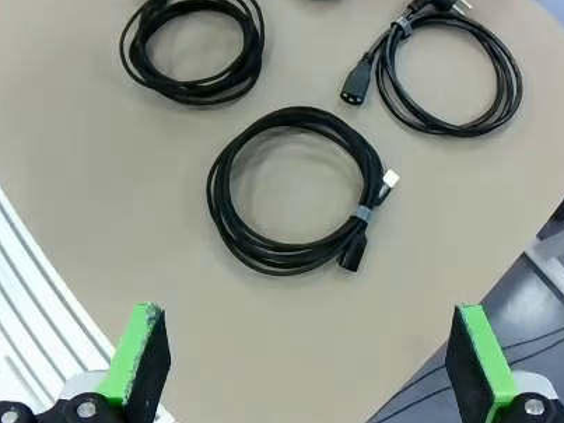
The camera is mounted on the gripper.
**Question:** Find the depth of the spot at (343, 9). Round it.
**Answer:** 20 inches

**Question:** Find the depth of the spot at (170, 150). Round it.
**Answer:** 18 inches

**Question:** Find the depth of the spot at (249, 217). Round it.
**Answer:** 18 inches

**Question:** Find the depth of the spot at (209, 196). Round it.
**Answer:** 17 inches

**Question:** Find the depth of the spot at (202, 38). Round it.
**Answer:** 20 inches

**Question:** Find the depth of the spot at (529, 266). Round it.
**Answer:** 53 inches

